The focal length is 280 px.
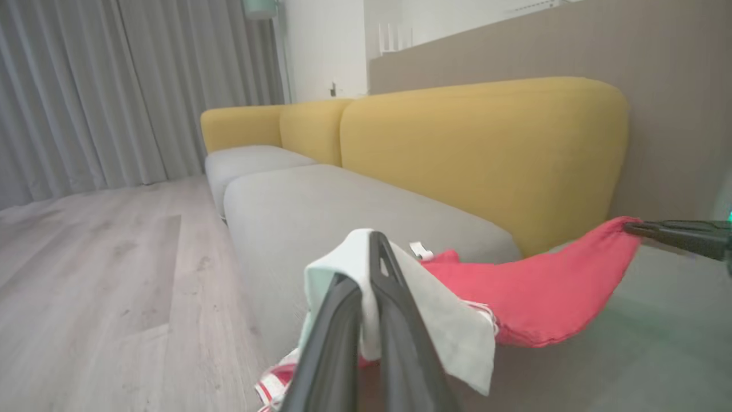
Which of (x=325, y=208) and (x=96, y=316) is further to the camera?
(x=96, y=316)

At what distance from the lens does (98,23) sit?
223.1 centimetres

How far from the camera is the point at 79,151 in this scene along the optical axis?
244.3 cm

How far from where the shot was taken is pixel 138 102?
253.1 cm

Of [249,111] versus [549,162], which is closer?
[549,162]

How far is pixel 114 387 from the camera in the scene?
0.68 metres

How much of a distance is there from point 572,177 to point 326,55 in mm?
1987

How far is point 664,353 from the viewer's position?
0.27m

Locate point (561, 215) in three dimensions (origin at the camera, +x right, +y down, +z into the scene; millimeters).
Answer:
(453, -8, 639)

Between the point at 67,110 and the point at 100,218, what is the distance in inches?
53.58

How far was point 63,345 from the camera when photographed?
2.619 ft

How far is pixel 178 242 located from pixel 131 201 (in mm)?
1215

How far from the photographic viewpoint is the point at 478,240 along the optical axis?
1.997 feet

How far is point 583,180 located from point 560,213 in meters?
0.09

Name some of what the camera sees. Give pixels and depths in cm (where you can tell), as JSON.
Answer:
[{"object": "yellow backrest", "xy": [486, 149], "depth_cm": 72.6}, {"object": "garment", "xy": [544, 298]}]

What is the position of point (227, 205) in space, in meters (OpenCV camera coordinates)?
(-0.552, -0.054, 1.104)

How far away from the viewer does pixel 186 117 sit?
2773mm

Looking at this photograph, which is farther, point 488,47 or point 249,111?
point 249,111
